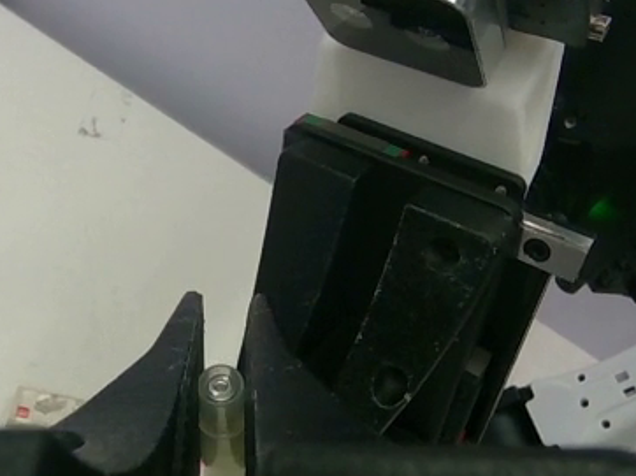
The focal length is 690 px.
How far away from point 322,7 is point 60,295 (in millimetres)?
489

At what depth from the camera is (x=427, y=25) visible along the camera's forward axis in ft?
0.437

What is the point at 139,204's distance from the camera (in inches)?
26.84

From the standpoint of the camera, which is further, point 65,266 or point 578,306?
point 578,306

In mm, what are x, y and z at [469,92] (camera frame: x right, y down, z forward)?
(34, -33, 155)

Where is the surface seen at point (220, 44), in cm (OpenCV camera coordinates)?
(-11.3, -22.3, 77.8)

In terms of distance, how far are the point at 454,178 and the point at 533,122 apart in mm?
21

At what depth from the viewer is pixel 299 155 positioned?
0.525ft

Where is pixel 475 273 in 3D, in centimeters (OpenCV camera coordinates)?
(3.2, 0.7, 14.6)

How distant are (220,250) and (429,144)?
1.769ft

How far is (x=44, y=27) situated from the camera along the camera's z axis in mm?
854

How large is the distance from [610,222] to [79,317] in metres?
0.444

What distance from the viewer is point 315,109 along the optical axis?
179 millimetres

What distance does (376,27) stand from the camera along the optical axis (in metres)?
0.145

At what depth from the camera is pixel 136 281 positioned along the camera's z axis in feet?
2.028

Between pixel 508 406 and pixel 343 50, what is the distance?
39.6 centimetres

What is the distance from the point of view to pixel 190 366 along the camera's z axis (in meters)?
0.110

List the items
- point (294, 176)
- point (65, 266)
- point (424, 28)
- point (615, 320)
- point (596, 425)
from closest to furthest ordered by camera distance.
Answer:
point (424, 28)
point (294, 176)
point (596, 425)
point (65, 266)
point (615, 320)

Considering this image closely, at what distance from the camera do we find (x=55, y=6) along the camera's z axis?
2.729 feet

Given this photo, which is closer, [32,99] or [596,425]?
[596,425]

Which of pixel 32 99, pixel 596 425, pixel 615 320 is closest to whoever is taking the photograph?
pixel 596 425

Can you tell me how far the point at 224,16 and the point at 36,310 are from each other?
1.284 ft

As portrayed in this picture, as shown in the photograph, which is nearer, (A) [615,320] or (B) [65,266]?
(B) [65,266]
